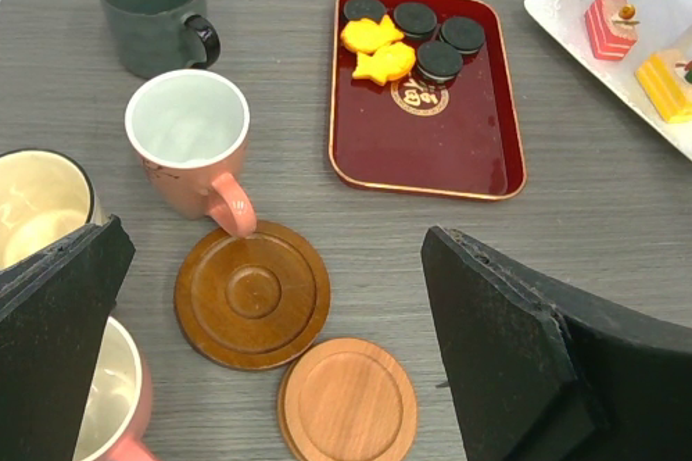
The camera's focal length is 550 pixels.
[request] Compared with the spot now at the image centre, does the cream mug near (24, 199) slip out of the picture earlier or later when the camera turns right?
[reply] earlier
[request] If the picture were gradually cropped from its left side, which of the cream mug near (24, 199) or the pink mug near (187, 118) would survive longer?
[reply] the pink mug
